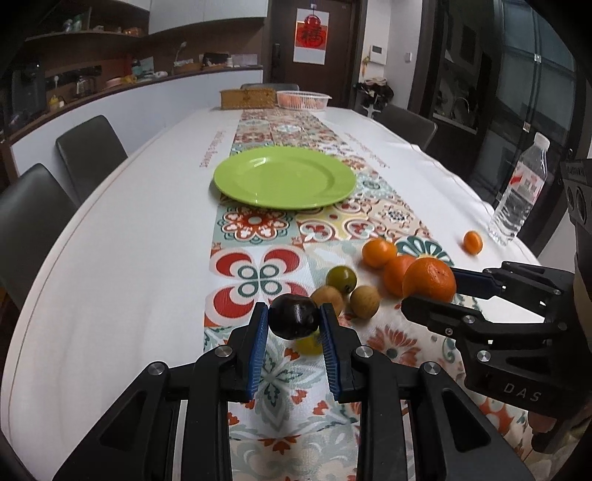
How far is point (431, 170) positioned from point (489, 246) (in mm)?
297

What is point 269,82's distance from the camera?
5.866 feet

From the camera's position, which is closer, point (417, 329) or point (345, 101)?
point (417, 329)

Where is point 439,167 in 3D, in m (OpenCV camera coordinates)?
(0.416, -0.239, 0.517)

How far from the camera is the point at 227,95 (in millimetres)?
820

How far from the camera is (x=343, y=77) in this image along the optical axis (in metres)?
1.87

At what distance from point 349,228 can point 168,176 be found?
327 millimetres

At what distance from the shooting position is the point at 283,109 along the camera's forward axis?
2.905 feet

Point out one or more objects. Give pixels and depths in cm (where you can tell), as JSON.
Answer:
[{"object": "water bottle", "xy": [518, 200]}, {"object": "counter", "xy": [122, 259], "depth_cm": 20.9}, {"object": "dark plum", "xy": [294, 321], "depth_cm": 11.0}, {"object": "green plate", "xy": [285, 178], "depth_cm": 34.5}]

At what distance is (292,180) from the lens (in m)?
0.34

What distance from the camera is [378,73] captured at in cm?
169.1

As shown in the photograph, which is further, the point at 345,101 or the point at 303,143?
the point at 345,101

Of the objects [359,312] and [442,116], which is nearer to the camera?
[359,312]

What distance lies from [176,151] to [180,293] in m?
0.42

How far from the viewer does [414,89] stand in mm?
1347

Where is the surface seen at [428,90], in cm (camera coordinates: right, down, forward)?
(115.2, -137.6, 131.7)

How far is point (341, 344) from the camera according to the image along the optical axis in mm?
86

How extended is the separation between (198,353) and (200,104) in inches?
79.59
